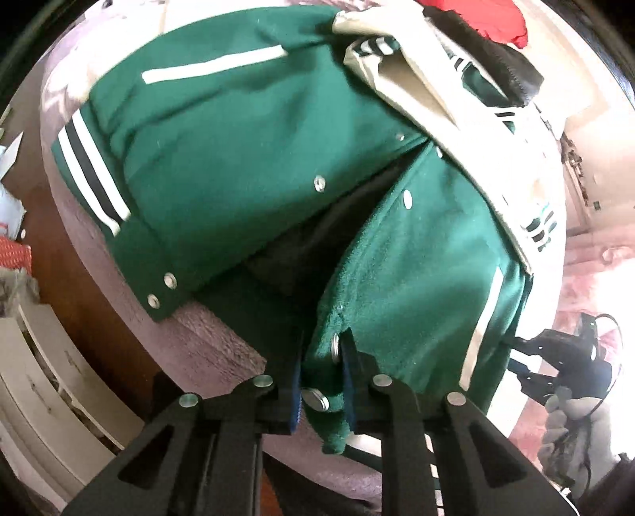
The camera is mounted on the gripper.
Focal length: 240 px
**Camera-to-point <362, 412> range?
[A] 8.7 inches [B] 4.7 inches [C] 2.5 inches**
C

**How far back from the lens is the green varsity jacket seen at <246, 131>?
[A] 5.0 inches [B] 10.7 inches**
A

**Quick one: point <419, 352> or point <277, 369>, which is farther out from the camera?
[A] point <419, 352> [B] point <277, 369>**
A

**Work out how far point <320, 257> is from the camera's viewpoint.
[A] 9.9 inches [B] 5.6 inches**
B

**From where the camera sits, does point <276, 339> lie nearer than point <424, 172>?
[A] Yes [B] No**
A

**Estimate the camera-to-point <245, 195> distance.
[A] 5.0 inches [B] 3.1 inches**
A

